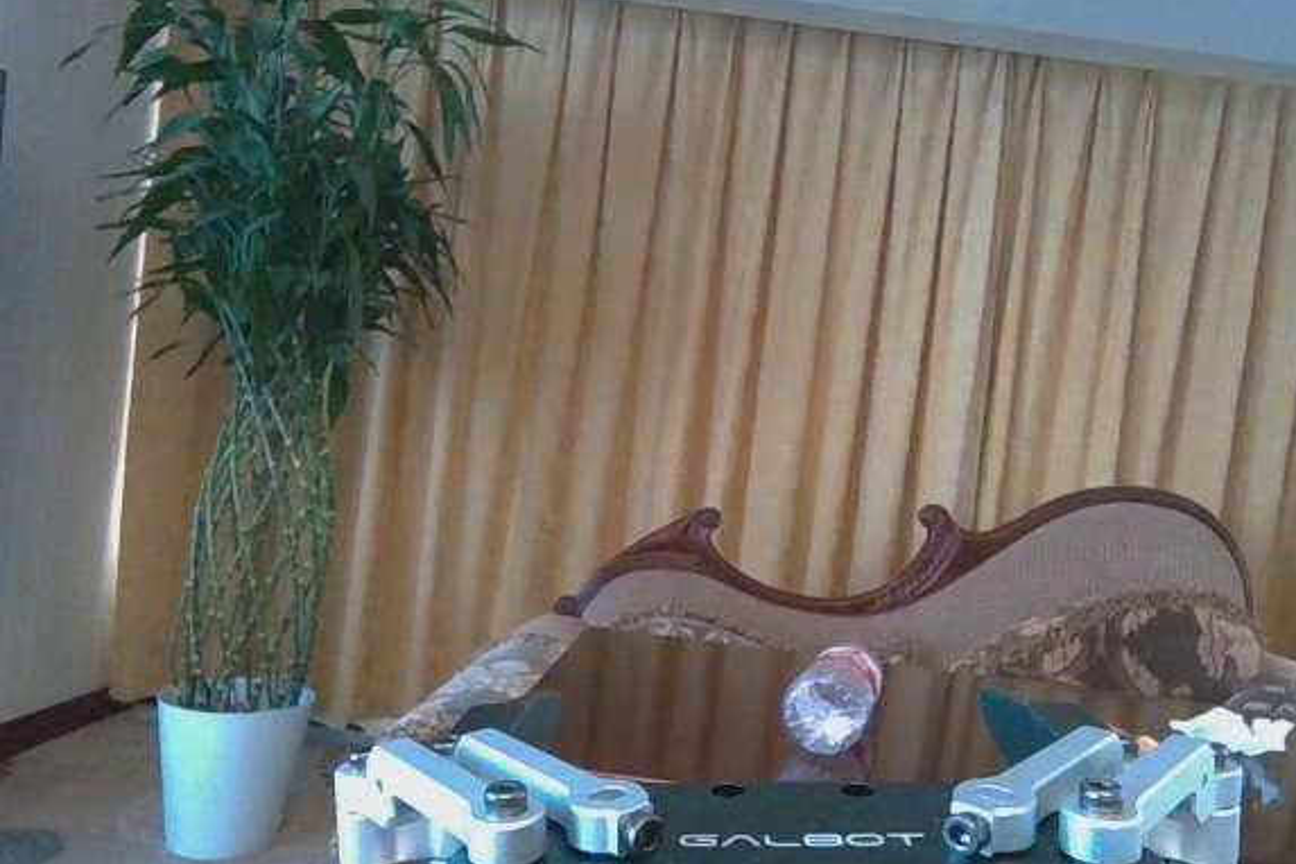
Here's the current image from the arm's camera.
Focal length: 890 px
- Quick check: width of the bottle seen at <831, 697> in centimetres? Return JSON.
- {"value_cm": 6.2}
